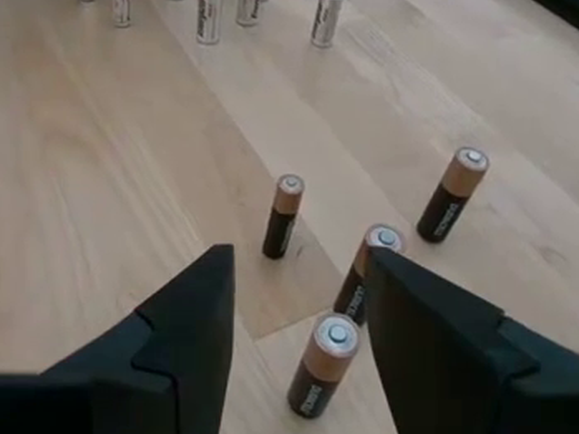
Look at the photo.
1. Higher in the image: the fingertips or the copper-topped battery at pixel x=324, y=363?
The fingertips
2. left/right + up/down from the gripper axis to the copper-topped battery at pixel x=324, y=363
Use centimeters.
Right 0.9 centimeters, down 4.7 centimeters
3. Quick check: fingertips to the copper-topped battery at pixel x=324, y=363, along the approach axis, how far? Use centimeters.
Approximately 2.7 centimeters
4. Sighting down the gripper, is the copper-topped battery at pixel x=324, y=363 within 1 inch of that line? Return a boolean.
False
